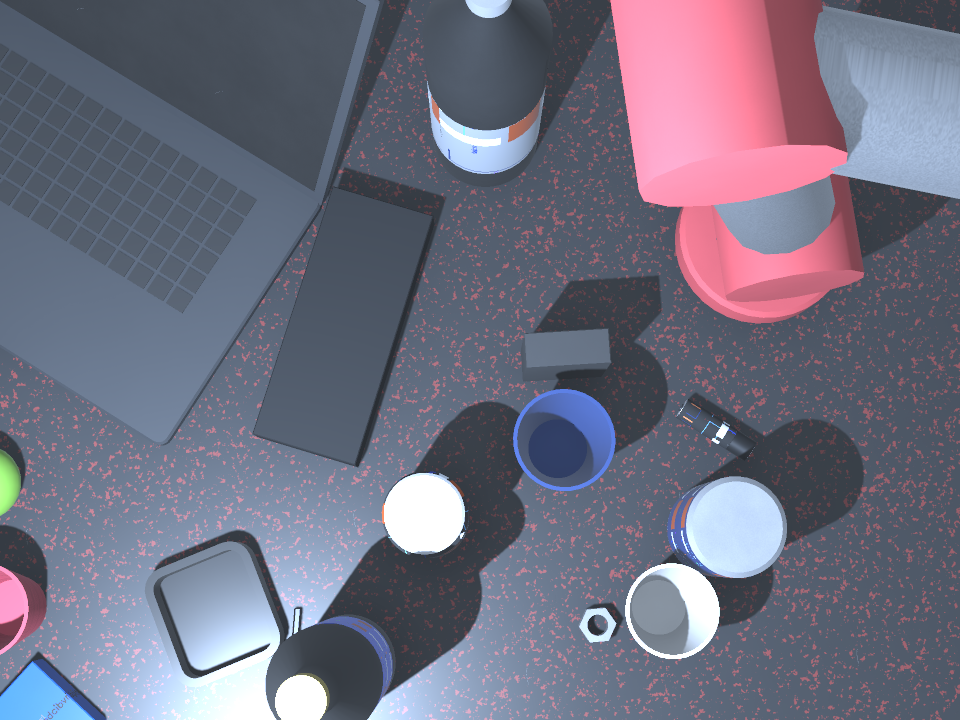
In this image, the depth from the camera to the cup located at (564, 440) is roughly 112.8cm.
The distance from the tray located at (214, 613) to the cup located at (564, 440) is 31.3cm.
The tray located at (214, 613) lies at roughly 110.9cm from the camera.
